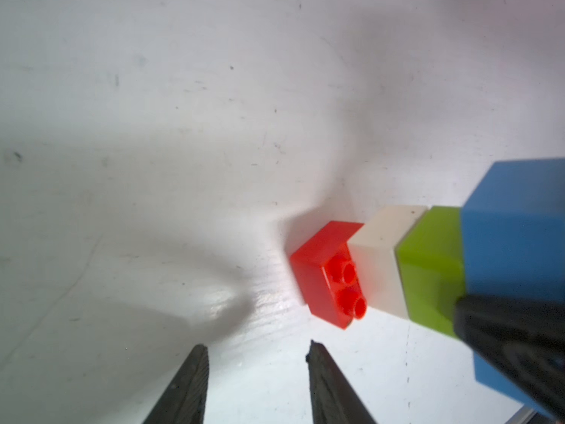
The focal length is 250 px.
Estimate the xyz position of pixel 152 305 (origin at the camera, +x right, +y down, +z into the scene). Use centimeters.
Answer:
(-4.7, 3.2, 8.8)

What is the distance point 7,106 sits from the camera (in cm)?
6.3

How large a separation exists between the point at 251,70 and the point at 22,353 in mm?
115

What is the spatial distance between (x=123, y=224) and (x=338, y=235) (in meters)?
0.084

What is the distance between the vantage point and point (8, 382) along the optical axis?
69 millimetres

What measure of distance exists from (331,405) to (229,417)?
6.3 centimetres

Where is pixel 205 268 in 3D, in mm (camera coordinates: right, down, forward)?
(-30, 20, 97)

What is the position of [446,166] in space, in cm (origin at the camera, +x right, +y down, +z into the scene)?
(10.2, -2.7, 16.9)

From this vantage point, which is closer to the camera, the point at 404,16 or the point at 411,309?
the point at 411,309

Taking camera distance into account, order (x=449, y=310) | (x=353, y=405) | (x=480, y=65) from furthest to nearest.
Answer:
(x=480, y=65)
(x=449, y=310)
(x=353, y=405)

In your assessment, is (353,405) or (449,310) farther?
(449,310)

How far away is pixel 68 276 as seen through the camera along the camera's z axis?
74 mm

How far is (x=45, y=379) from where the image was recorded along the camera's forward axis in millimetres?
73

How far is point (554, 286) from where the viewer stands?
0.229ft

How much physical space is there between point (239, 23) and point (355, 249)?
0.091m

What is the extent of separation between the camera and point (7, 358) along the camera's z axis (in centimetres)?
6.8

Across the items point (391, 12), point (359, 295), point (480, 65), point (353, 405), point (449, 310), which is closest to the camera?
point (353, 405)

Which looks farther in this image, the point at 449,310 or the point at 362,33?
the point at 362,33

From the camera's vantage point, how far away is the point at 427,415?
192 millimetres

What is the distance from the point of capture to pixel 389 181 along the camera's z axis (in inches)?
5.64

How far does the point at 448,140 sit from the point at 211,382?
0.183 m

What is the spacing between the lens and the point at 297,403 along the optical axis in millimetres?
128

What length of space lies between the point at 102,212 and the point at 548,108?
336mm
